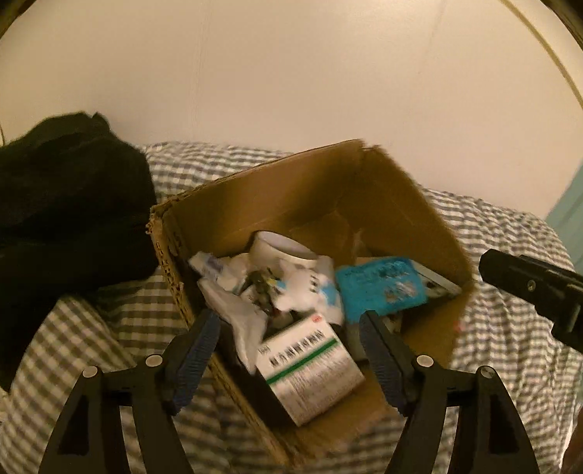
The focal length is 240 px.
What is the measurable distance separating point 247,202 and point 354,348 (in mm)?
168

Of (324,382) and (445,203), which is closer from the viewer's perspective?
(324,382)

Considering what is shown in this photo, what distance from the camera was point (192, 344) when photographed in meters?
0.08

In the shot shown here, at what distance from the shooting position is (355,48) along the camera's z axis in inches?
9.85

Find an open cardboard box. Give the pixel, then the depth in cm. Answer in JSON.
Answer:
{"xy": [298, 187], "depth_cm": 25.0}

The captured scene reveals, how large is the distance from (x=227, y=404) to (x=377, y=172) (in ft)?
1.01

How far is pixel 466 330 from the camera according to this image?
277 millimetres

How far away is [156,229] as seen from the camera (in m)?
0.15

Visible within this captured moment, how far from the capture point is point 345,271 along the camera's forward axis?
0.23m

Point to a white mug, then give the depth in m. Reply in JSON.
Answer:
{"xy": [282, 253], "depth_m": 0.221}

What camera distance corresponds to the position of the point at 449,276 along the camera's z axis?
0.22m

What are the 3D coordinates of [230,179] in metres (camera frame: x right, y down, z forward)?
(-0.051, -0.049, 0.191)

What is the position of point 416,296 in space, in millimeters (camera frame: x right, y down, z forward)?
(122, 57, 204)

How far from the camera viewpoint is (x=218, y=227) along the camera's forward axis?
222 millimetres

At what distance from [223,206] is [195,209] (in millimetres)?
27

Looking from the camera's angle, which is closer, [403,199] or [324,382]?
[324,382]

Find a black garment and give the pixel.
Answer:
[60, 202]

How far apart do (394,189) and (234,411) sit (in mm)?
300

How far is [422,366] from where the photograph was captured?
0.07 m

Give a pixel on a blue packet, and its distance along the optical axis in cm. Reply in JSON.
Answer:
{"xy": [379, 292], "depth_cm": 21.2}

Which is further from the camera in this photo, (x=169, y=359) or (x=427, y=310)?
(x=427, y=310)
